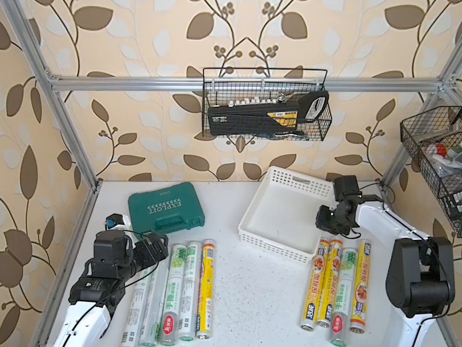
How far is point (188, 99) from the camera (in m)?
0.991
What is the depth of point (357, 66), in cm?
90.5
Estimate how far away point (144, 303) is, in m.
0.876
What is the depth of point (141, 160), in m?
1.187
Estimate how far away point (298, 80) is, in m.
0.923
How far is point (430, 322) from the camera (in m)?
0.567
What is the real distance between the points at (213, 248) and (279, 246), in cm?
21.3
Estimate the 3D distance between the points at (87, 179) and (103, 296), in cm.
80.9
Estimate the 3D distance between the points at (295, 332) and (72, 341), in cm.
60.4
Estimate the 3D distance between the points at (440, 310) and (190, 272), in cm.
61.6
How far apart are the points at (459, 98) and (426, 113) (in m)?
0.132
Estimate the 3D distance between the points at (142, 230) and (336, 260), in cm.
63.3
